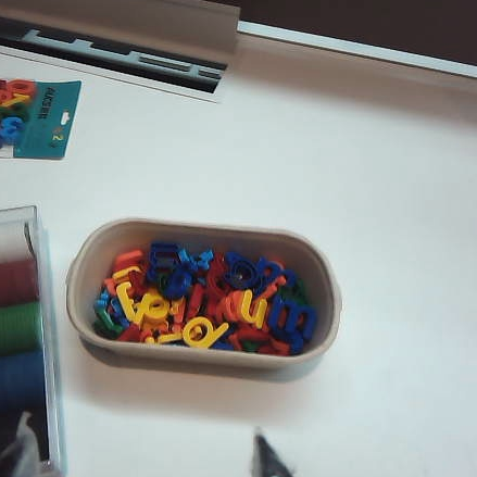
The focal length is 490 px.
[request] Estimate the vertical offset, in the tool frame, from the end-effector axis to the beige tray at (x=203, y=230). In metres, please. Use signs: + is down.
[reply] 0.106
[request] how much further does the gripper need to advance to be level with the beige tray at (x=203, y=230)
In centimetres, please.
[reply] 27.3
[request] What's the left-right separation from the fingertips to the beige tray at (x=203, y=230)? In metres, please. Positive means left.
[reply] -0.016
